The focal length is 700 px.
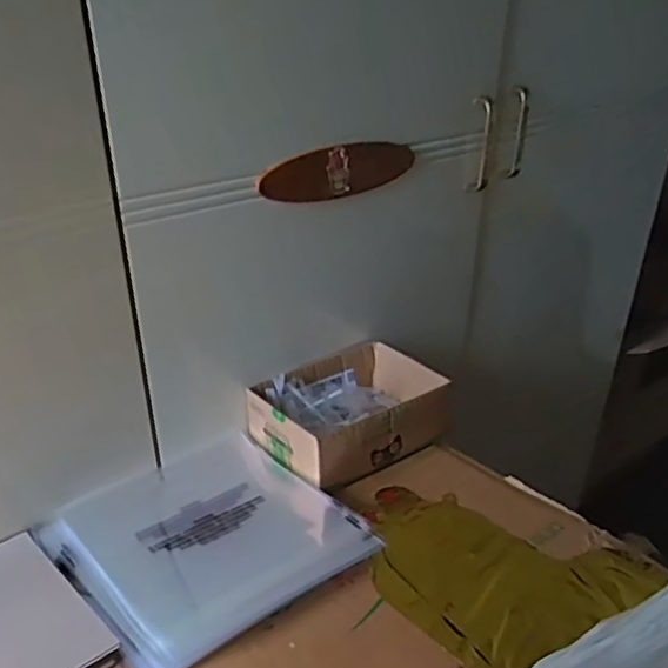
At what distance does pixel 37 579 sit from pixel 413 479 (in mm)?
365

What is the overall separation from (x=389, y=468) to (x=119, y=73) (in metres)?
0.462

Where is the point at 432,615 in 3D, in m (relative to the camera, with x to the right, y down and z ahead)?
(0.081, 0.231, 0.547)

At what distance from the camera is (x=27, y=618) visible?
538mm

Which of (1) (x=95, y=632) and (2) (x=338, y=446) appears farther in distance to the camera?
(2) (x=338, y=446)

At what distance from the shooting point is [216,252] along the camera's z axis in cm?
82.9

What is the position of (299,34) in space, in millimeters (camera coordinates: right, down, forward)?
(-33, -289, 720)

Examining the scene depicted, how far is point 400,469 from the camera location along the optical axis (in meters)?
0.723

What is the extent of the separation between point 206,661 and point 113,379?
0.310 metres

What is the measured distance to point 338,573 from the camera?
1.892 ft

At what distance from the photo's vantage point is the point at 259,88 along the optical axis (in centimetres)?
71.8

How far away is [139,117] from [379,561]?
46.8 cm

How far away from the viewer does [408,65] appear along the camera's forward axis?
0.773m

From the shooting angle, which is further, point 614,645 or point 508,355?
point 508,355

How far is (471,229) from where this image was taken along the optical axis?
883 mm

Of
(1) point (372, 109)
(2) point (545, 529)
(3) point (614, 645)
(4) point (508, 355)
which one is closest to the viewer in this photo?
(3) point (614, 645)

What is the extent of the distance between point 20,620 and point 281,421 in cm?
28.1

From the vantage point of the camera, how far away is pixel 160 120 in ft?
2.272

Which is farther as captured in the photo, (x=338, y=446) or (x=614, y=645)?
(x=338, y=446)

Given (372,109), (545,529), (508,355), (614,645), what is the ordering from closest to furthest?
1. (614,645)
2. (545,529)
3. (372,109)
4. (508,355)

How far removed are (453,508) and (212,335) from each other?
0.358m

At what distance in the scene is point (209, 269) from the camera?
83.2 cm

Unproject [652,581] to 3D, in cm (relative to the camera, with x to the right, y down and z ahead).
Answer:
(27.4, 21.3, 57.2)
